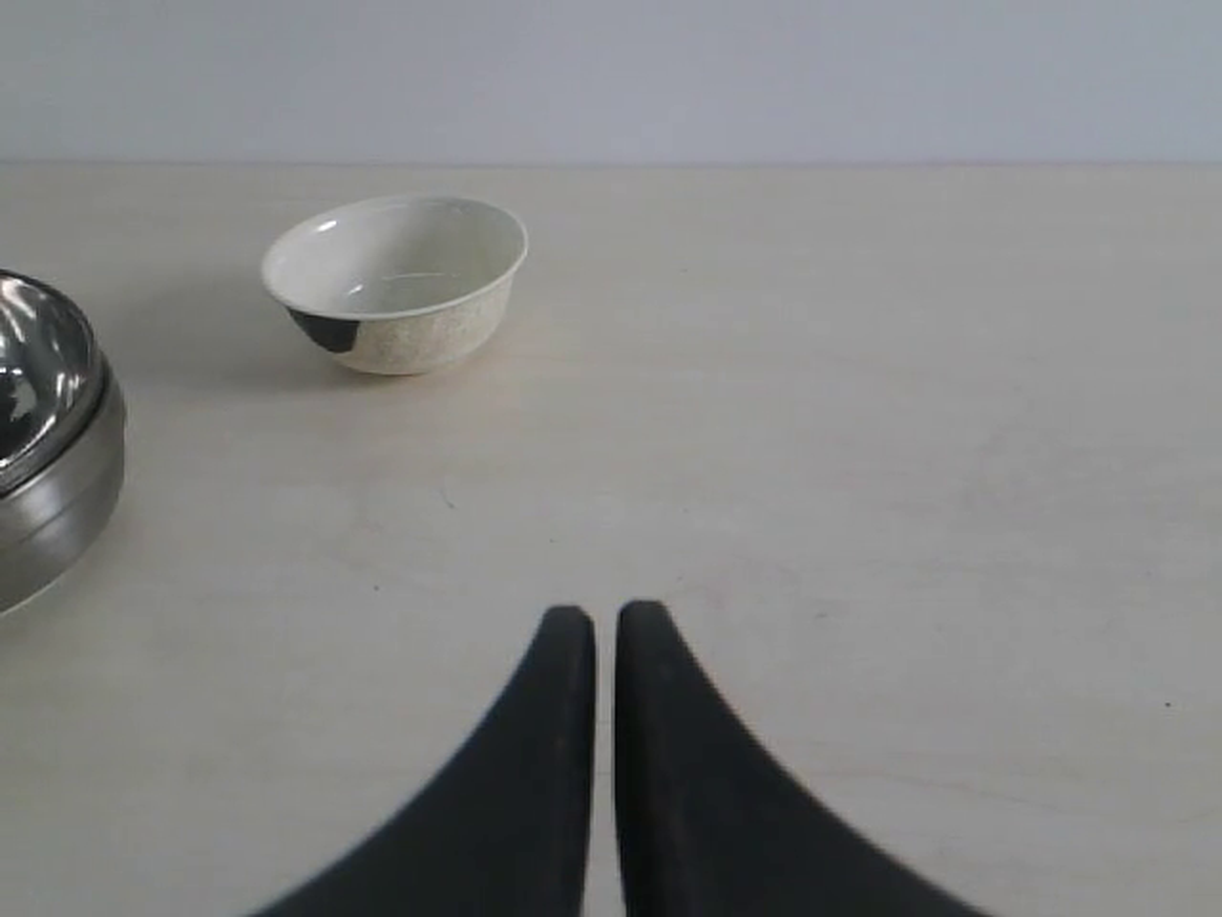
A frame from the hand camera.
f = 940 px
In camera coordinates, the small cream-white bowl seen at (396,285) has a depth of 19.8 in.
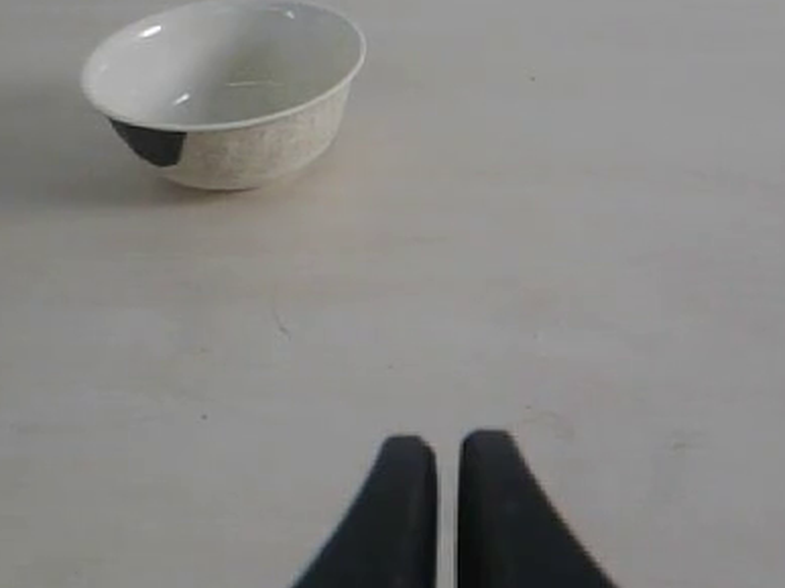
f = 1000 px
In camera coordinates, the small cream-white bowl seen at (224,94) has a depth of 19.8 in.
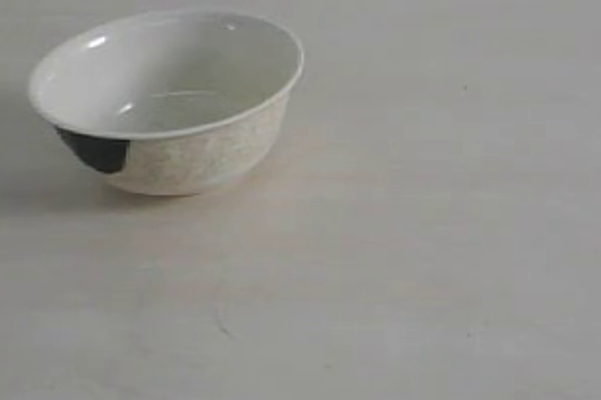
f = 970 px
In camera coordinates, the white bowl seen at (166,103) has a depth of 19.8 in.
